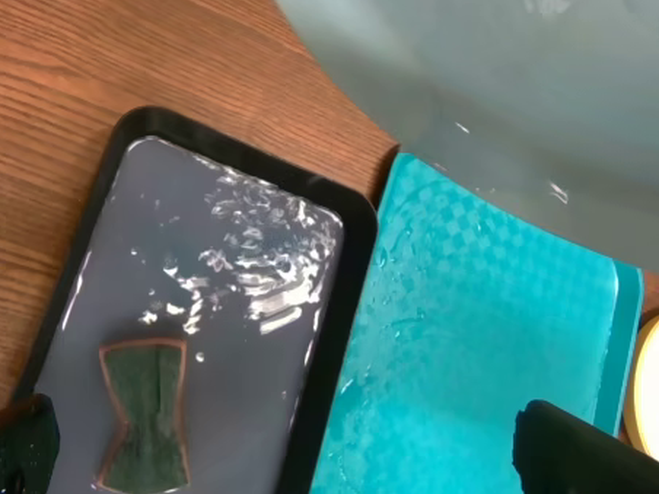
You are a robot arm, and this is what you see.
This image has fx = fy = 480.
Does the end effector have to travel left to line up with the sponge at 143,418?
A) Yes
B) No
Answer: A
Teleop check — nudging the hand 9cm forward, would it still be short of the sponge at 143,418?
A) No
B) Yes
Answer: B
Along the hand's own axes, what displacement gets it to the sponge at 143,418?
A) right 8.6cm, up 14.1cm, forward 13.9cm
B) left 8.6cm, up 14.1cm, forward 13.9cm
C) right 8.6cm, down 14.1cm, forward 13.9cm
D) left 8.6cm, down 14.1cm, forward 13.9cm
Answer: D
